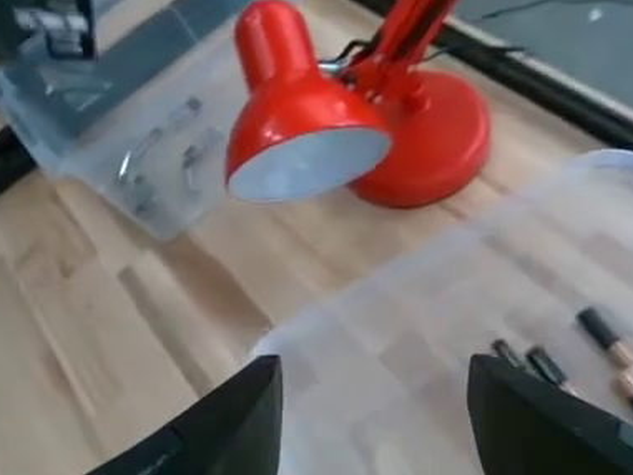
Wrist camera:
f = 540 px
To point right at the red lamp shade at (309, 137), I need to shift 2.5 centimetres left and 2.3 centimetres up.
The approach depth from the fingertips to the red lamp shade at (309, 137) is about 26.0 centimetres.
